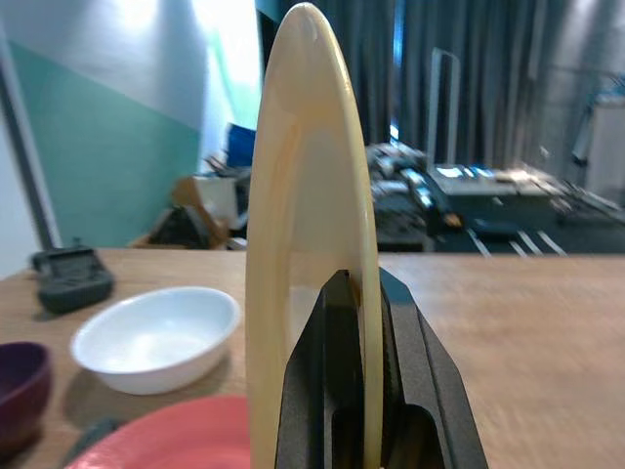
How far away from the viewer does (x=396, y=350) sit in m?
0.07

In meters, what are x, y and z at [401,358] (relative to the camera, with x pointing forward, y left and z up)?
(0.069, -0.016, -0.023)

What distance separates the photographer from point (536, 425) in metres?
0.32

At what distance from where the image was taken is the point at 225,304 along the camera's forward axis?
1.454 ft

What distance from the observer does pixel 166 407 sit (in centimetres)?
32.4

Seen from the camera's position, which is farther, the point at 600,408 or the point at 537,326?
the point at 537,326

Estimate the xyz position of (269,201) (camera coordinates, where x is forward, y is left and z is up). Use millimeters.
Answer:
(199, 22, 13)

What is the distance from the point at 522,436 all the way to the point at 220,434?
0.24 metres

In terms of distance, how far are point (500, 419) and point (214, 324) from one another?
0.966 ft

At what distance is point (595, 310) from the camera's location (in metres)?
0.48

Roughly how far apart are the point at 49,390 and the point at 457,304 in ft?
1.48

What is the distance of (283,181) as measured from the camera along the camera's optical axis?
0.605 feet

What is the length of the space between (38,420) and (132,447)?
0.303 ft

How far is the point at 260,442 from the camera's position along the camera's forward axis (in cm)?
18.7

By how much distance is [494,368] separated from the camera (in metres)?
0.39

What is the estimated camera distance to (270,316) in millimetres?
200

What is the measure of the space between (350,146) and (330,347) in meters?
0.04

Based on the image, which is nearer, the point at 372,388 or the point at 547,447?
the point at 372,388

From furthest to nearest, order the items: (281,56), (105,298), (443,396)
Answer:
(105,298)
(281,56)
(443,396)

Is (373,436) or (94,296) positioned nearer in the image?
(373,436)

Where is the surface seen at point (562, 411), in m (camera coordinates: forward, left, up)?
(0.332, -0.213, -0.156)

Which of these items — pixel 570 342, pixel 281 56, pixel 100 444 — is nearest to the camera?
pixel 281 56

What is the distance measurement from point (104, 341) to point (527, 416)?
1.330ft
